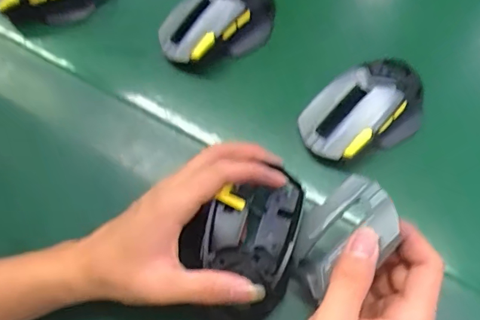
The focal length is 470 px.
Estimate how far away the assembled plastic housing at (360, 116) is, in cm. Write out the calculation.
Edges: (298, 129), (423, 90)
Physical size ≈ 10.8 cm
Apparent size = √((423 − 298)² + (129 − 90)²) = 131 px
Distance from the camera = focal length × physical size / apparent size = 470 × 10.8 / 131 = 38.7 cm
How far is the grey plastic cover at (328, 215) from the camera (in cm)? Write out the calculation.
Edges: (297, 276), (390, 197)
Physical size ≈ 7.7 cm
Apparent size = √((390 − 297)² + (276 − 197)²) = 122 px
Distance from the camera = focal length × physical size / apparent size = 470 × 7.7 / 122 = 29.7 cm
